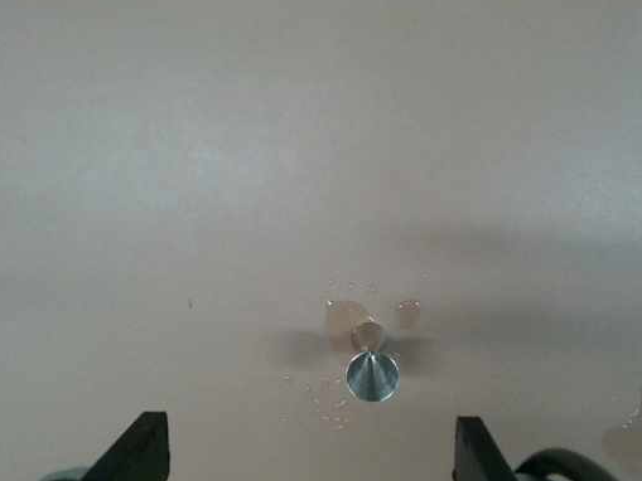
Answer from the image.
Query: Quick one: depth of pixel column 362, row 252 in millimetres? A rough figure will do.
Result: From the viewpoint of this photo, pixel column 362, row 252 is 541 millimetres away.
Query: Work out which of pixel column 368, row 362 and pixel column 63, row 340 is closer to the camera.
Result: Looking at pixel column 368, row 362 and pixel column 63, row 340, the camera sits closer to pixel column 368, row 362.
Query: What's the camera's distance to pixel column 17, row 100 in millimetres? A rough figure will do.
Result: The distance from the camera to pixel column 17, row 100 is 549 millimetres.
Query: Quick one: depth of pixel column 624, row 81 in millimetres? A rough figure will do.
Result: Measured from the camera, pixel column 624, row 81 is 510 millimetres away.
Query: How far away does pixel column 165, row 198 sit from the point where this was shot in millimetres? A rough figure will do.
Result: The camera is separated from pixel column 165, row 198 by 548 millimetres.
